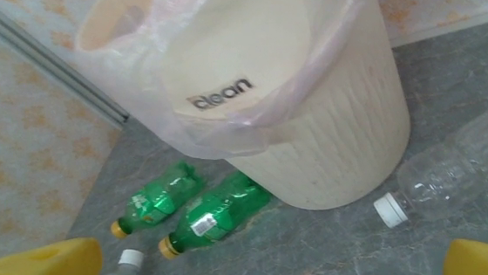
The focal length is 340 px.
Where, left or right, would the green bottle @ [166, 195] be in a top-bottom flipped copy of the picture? Left
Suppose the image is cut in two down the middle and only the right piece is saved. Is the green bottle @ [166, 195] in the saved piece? No
